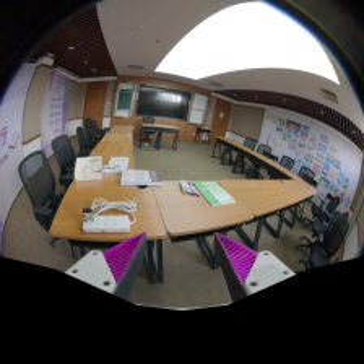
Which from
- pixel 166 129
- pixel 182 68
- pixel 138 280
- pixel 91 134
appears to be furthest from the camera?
pixel 166 129

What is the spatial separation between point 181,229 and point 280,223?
1.901m

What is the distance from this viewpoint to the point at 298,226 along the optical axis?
6.588 feet

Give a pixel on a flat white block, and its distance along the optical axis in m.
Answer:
[106,225], 0.530 m

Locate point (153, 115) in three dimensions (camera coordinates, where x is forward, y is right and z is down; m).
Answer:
(5.400, -1.190, -2.712)

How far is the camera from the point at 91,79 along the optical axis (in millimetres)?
3531

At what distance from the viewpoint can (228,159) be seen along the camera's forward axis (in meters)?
4.848

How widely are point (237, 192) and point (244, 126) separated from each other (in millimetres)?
6251

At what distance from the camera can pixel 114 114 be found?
4.774 m

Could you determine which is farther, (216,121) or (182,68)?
(216,121)

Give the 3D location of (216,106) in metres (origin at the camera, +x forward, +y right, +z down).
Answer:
(6.291, 1.742, -3.765)

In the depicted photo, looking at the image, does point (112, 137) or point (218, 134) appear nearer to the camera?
point (112, 137)

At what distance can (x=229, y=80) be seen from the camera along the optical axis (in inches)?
131.04

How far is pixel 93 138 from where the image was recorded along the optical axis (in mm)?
2192

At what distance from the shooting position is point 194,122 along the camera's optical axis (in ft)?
20.493

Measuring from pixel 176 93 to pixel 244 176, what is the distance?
4.361 m

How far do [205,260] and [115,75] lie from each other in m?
6.229

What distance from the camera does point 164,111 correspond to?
5453mm
